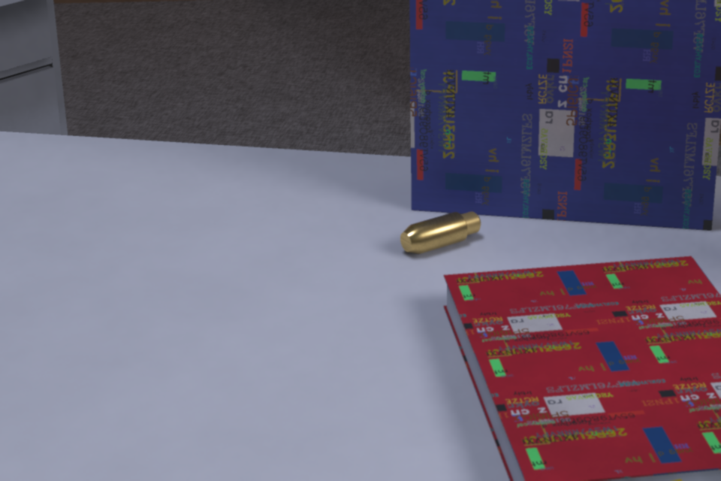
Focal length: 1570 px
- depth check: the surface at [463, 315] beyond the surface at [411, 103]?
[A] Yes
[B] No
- [B] No
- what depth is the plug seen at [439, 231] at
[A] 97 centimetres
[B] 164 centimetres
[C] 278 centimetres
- [A] 97 centimetres
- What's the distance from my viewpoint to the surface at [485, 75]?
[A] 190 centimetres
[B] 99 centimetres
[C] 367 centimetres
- [B] 99 centimetres
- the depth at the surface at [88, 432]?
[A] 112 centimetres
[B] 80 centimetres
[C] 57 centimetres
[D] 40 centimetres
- [B] 80 centimetres
